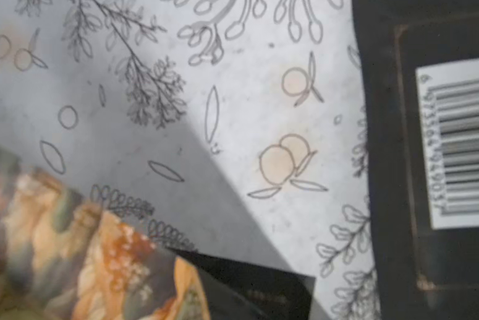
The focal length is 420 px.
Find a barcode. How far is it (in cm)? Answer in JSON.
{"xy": [466, 159], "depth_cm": 9.2}
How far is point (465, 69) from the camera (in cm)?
9.4
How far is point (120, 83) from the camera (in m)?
0.116
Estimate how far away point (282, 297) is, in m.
0.102
